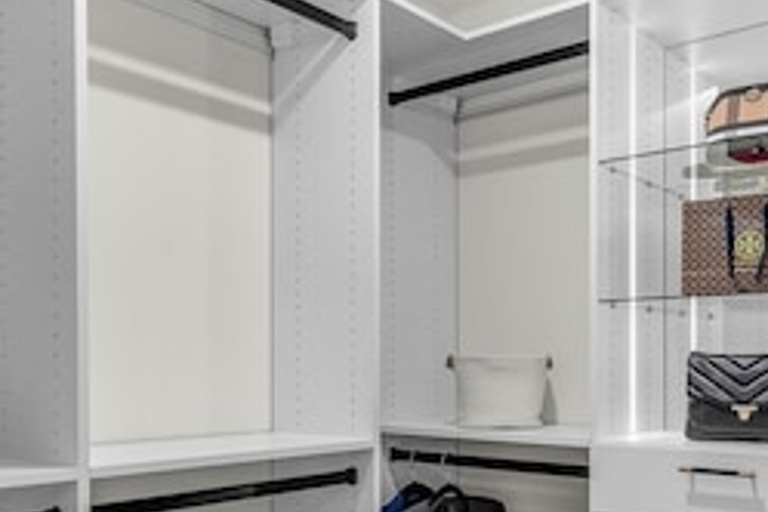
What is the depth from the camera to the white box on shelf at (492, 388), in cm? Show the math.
Opposite edges: (447, 367), (550, 367)
Real size across the line of sight: about 26.0 cm
Size in the image = 550 - 447 = 103 px
Focal length: about 890 px
Depth = focal length * real size / size in the image = 890 * 26.0 / 103 = 224.7 cm
